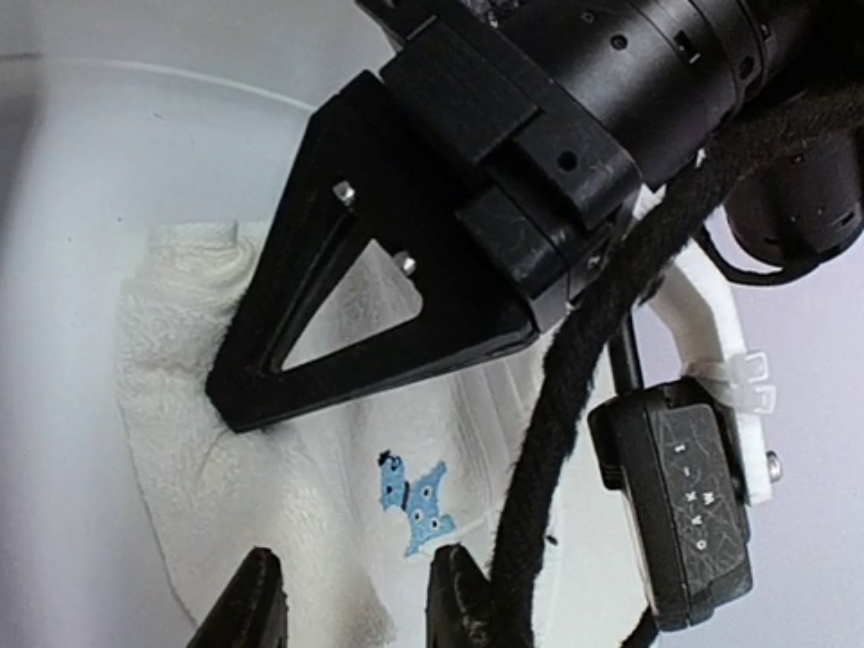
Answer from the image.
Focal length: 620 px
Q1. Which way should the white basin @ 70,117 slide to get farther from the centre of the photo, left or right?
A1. left

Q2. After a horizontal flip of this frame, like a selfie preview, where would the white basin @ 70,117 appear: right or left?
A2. right

